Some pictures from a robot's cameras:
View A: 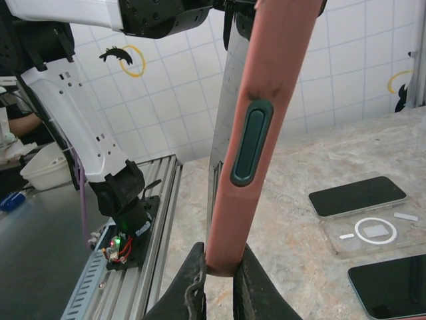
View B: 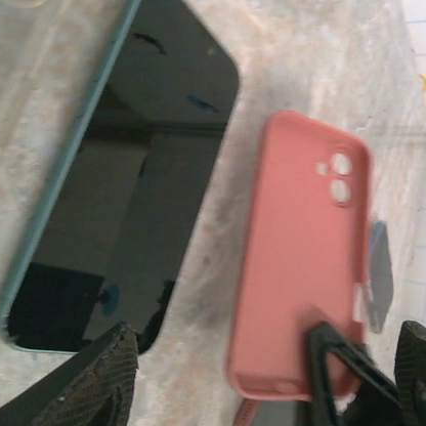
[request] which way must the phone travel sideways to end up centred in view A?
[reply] Left.
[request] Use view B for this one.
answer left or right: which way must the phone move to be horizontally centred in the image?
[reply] Right.
